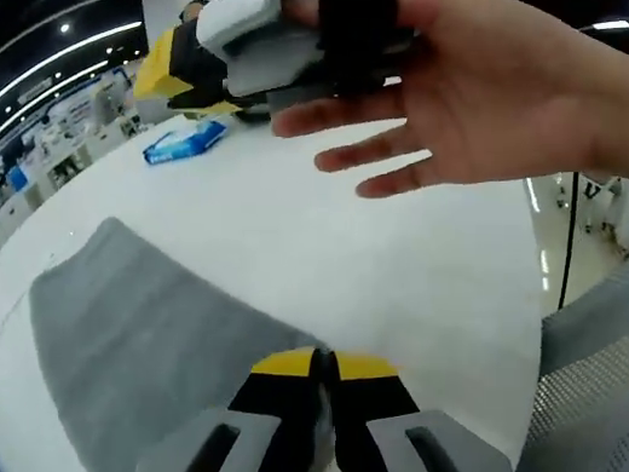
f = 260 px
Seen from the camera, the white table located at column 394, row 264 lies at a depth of 0.193m.
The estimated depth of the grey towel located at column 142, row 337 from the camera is 0.155m.
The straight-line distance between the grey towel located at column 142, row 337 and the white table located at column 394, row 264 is 0.208m.
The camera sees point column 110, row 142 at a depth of 1.647m.
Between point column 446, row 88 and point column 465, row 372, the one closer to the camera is point column 446, row 88.
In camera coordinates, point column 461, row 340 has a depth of 0.136m.
